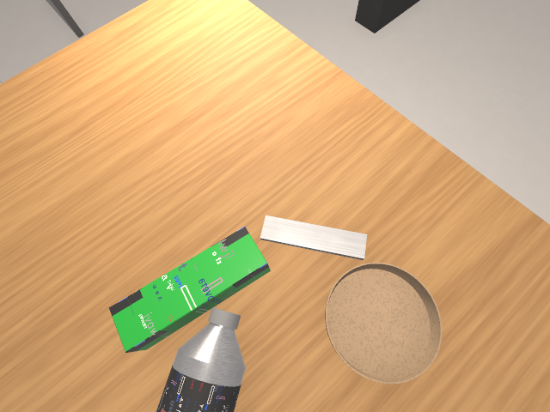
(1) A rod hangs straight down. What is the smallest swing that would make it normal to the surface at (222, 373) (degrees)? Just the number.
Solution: 34
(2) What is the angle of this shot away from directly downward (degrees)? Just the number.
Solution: 22
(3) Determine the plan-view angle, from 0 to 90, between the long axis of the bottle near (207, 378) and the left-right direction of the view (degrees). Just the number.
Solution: 75
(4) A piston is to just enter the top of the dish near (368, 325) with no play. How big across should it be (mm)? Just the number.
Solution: 111
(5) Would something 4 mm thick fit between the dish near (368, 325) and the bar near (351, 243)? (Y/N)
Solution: Y
